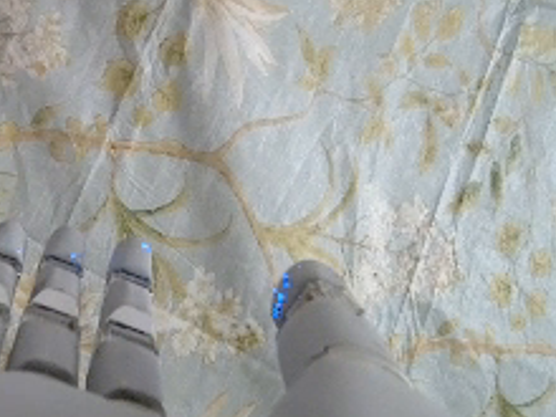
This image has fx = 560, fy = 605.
Estimate how far from the lens the point at (542, 117) is. [millimetres] A rough figure will do.
Answer:
702 millimetres
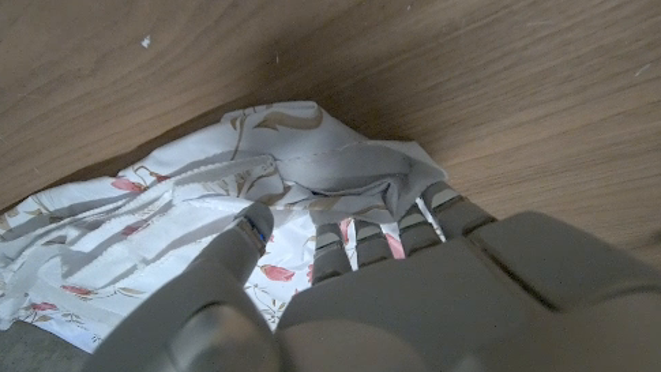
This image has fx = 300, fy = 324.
Estimate how far from the lens the point at (619, 96) is. [millimetres] A rough figure will do.
Answer:
124 millimetres
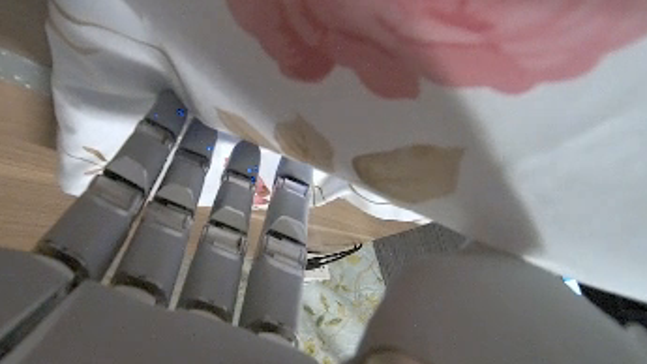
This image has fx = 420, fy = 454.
Estimate how far from the lens the point at (51, 194) is. [millimetres] A rough figure will do.
Answer:
272 millimetres
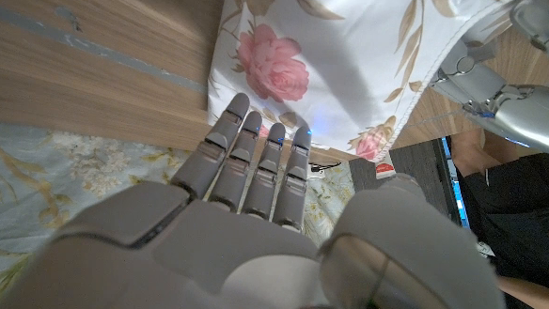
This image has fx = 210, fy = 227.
Estimate how far from the lens the point at (54, 191) is. [millimetres] A rough figure will do.
Answer:
356 millimetres
